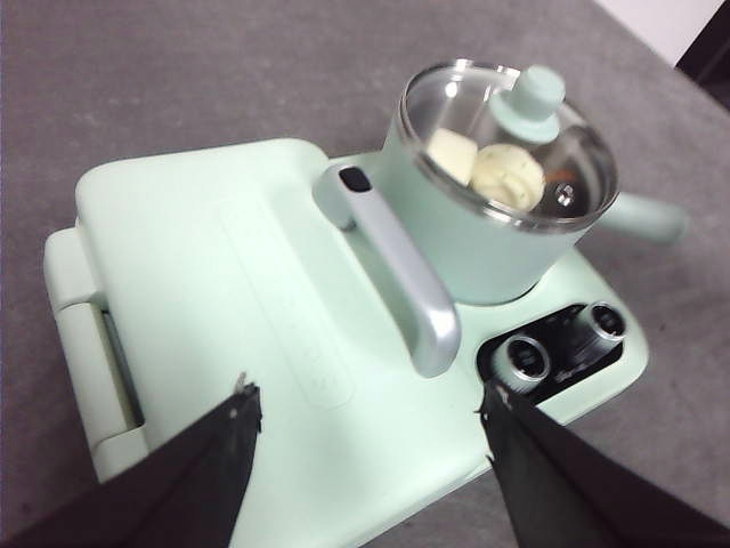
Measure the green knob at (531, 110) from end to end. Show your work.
Real span ~ 4.5 cm
Edge pixels: (507, 130), (563, 84)
Apparent span = sqrt((563 - 507)**2 + (130 - 84)**2) = 72 px
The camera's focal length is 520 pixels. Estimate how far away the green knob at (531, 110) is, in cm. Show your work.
Depth = focal length * real span / apparent span = 520 * 4.5 / 72 = 32.5 cm
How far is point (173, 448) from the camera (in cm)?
9.0
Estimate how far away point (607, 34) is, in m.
0.882
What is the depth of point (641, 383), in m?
0.449
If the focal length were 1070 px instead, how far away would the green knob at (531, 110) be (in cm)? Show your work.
Depth = focal length * real span / apparent span = 1070 * 4.5 / 72 = 66.9 cm
